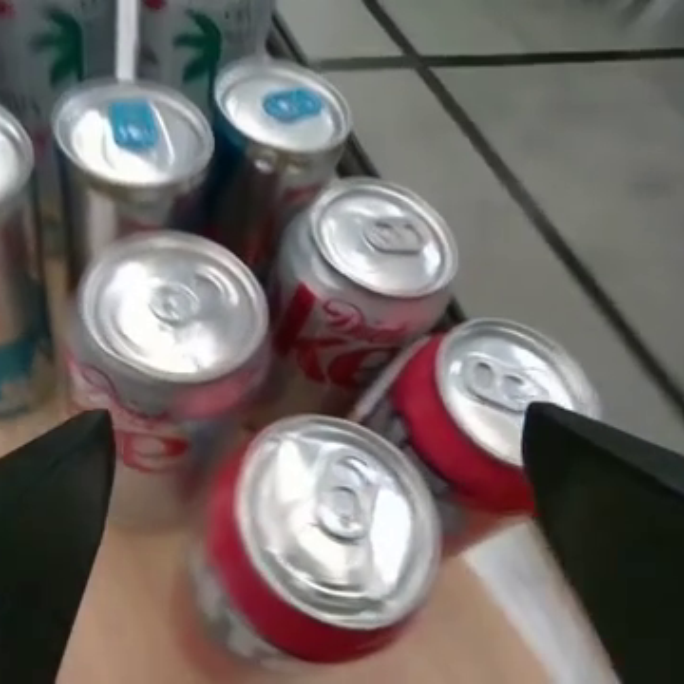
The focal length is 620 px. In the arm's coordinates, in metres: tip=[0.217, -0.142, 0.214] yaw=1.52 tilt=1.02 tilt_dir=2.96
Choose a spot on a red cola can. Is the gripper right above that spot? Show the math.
Red cola can: at (318, 550)
Where the gripper would land: (246, 549)
Offset right in the picture: about 0.017 m
Offset up in the picture: about 0.000 m
Picture right, in the arm's axes = (cos(yaw), sin(yaw)) = (cos(1.52), sin(1.52)) = (0.051, 0.999)
Picture up, in the arm's axes = (-sin(yaw), cos(yaw)) = (-0.999, 0.051)
Move = offset right * picture right + offset up * picture up = 0.017 * (0.051, 0.999) + 0.000 * (-0.999, 0.051) = (0.001, 0.017) m
Target = tip + move = (0.217, -0.142) + (0.001, 0.017) = (0.218, -0.125) m
Length of the move = sqrt(0.001^2 + 0.017^2) = 0.017 m
Lined up (within 0.02 m)? 0.017 < 0.02, so yes
